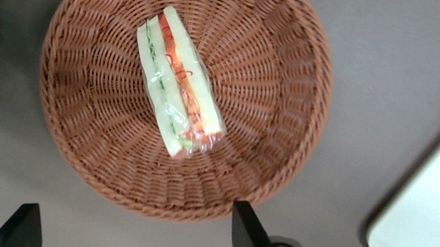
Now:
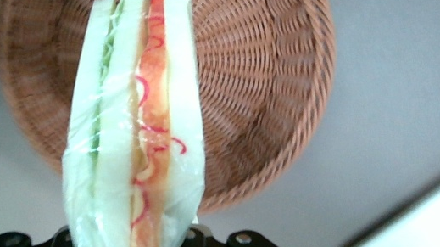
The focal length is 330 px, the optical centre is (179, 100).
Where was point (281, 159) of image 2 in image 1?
[303, 149]
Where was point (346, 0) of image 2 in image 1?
[327, 9]
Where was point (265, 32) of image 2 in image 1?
[268, 46]
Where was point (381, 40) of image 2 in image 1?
[363, 35]
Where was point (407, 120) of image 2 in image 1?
[398, 97]
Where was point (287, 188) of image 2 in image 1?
[310, 176]
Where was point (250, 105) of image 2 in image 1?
[265, 110]
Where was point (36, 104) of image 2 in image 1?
[81, 143]
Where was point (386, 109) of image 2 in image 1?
[379, 91]
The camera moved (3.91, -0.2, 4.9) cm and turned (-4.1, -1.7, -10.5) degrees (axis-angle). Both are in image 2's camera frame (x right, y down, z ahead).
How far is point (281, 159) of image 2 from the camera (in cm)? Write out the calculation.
Same point in image 1: (303, 149)
Lens distortion: small
With the camera's turn undone = (303, 149) rotated by (4.1, 1.7, 10.5) degrees = (304, 148)
Parallax in x = 304 - 281 = 23 px
Pixels from centre = 304 - 179 = 125 px
Depth = (focal length * move right - pixels from centre * move ahead) / parallax = (330 * 3.91 - 125 * 4.9) / 23 = (1290.3 - 612.5) / 23 = 677.8 / 23 = 29.5 cm
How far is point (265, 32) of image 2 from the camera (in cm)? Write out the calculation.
Same point in image 1: (268, 46)
Lens distortion: small
With the camera's turn undone = (268, 46) rotated by (4.1, 1.7, 10.5) degrees = (290, 39)
Parallax in x = 290 - 265 = 25 px
Pixels from centre = 290 - 179 = 111 px
Depth = (focal length * move right - pixels from centre * move ahead) / parallax = (330 * 3.91 - 111 * 4.9) / 25 = (1290.3 - 543.9) / 25 = 746.4 / 25 = 29.9 cm
